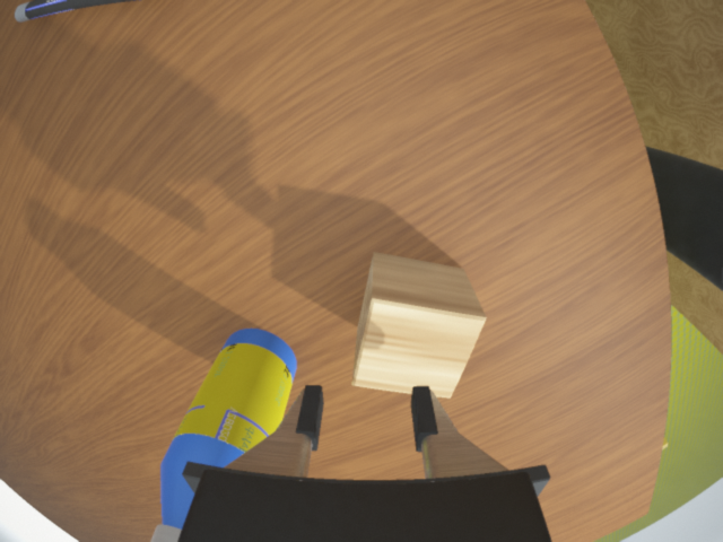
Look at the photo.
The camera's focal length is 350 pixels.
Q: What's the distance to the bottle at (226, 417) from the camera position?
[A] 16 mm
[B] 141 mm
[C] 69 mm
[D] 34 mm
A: B
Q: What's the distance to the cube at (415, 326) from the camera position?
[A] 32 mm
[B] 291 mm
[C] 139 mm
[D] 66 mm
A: C
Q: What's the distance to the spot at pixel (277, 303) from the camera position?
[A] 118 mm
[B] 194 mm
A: B
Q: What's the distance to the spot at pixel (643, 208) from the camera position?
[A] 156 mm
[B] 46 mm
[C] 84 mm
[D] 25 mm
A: A
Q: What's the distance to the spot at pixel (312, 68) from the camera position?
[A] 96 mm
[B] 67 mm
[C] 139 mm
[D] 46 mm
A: C
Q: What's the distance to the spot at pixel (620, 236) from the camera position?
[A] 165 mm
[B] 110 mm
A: A
